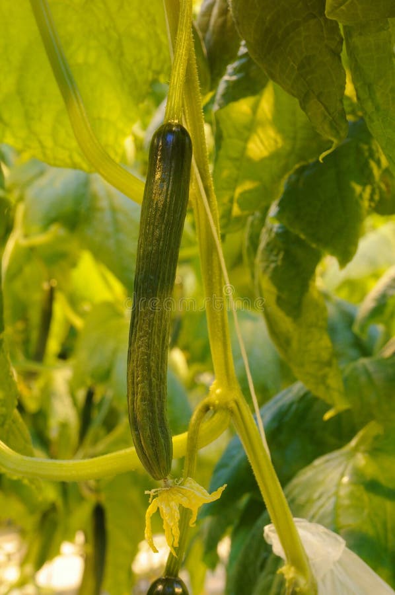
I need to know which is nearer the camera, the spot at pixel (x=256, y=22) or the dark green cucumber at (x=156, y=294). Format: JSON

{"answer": "dark green cucumber at (x=156, y=294)"}

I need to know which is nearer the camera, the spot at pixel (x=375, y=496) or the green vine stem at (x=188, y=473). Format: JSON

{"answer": "green vine stem at (x=188, y=473)"}

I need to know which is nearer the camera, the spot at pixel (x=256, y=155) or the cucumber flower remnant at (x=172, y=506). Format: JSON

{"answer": "cucumber flower remnant at (x=172, y=506)"}

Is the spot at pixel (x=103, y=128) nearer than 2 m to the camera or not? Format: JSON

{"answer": true}

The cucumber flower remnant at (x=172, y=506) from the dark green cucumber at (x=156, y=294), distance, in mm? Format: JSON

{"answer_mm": 132}

